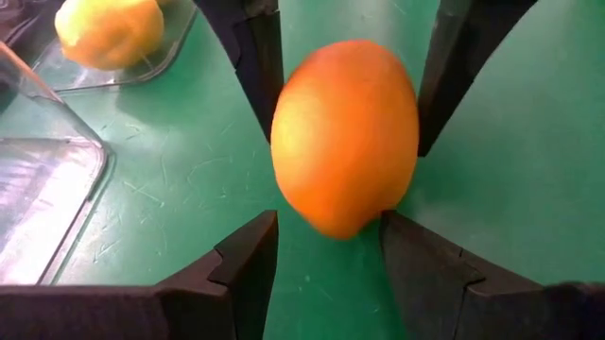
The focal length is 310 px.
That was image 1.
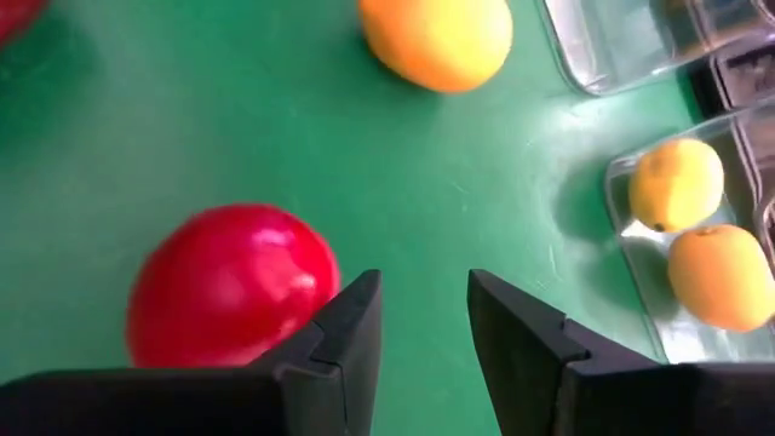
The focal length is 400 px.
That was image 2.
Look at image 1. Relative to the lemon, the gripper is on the right.
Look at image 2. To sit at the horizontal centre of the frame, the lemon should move left.
